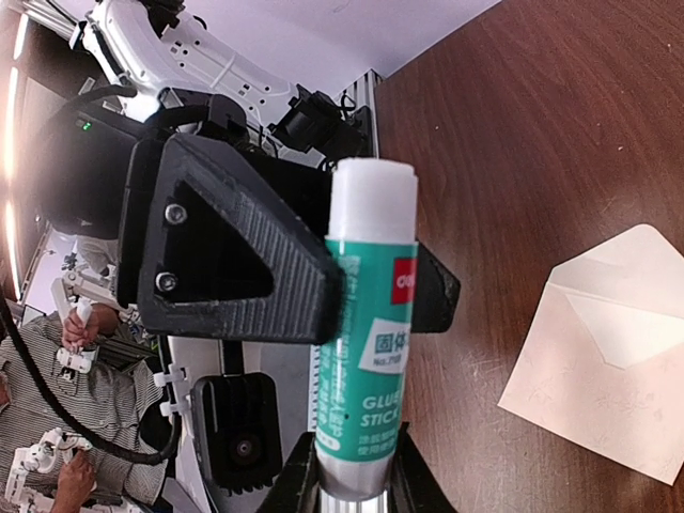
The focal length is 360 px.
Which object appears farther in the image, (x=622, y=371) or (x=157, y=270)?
(x=622, y=371)

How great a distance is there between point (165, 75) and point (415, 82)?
41.1 cm

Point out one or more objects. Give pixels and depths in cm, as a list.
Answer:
- envelope [583, 374]: 22.5 cm
- glue stick [369, 322]: 6.8 cm

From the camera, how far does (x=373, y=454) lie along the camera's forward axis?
7.1 centimetres

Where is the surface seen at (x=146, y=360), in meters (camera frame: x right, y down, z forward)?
(-0.583, 0.310, 0.916)

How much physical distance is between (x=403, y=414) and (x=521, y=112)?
0.350m

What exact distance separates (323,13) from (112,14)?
1.357ft

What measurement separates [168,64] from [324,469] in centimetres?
30.7

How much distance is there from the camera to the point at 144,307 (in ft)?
0.304

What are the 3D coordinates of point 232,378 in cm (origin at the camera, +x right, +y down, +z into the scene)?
(-4.7, 5.1, 13.7)

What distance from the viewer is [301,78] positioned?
27.08 inches

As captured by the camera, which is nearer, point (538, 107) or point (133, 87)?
point (133, 87)

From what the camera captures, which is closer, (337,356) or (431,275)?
(337,356)

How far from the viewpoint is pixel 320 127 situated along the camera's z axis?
1.593 ft

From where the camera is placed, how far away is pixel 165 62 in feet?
0.809

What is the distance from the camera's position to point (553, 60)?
1.132 ft

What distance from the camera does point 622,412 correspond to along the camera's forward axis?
0.191 metres

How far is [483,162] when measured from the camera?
0.377 metres
